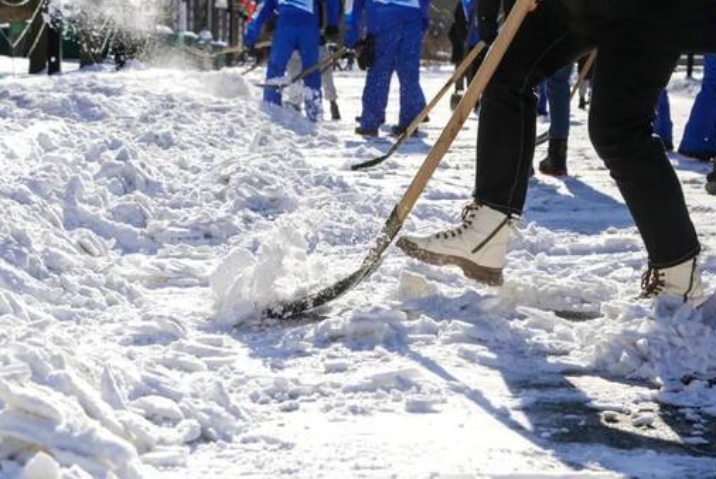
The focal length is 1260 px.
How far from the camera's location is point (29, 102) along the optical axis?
26.0 feet

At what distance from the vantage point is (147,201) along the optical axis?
218 inches

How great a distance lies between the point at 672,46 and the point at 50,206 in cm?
242

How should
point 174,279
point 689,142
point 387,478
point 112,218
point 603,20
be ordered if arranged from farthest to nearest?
point 689,142, point 112,218, point 174,279, point 603,20, point 387,478

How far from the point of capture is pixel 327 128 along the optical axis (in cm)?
1203

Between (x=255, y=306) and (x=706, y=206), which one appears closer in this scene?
(x=255, y=306)

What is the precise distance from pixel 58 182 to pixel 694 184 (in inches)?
153

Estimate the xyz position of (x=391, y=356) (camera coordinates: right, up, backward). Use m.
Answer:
(0.09, -0.30, -3.24)

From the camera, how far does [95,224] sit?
16.2ft

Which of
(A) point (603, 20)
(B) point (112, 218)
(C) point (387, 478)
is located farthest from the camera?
(B) point (112, 218)

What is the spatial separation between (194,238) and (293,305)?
1.64 metres

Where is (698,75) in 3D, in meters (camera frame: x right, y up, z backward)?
(7.97, 3.83, -29.41)

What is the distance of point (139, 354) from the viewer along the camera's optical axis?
3.12 metres

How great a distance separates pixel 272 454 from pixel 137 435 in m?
0.26

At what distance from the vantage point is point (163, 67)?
2308 cm

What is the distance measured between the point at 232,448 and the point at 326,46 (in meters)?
12.4

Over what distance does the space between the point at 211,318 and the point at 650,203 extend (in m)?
1.29

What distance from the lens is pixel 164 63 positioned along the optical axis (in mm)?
23313

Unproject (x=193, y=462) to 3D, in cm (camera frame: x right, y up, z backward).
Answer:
(-31, -42, -237)

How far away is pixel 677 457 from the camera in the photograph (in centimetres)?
252

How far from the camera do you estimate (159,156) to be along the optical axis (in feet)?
23.1

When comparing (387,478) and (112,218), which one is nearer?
(387,478)

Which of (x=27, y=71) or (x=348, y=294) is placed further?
(x=27, y=71)
